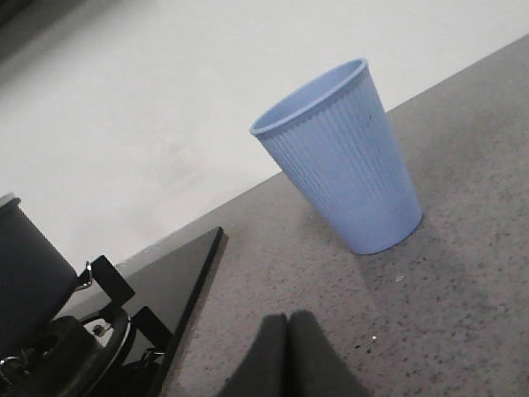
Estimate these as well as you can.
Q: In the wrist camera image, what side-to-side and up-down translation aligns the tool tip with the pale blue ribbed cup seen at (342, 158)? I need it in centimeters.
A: 2.8 centimeters right, 0.9 centimeters up.
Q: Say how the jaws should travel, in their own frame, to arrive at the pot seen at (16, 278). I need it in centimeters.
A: 19.7 centimeters left, 8.8 centimeters down, 20.3 centimeters forward.
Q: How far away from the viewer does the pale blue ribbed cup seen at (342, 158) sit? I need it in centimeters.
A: Roughly 26.7 centimeters.
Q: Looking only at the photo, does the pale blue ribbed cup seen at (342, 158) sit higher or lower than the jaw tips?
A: Higher.
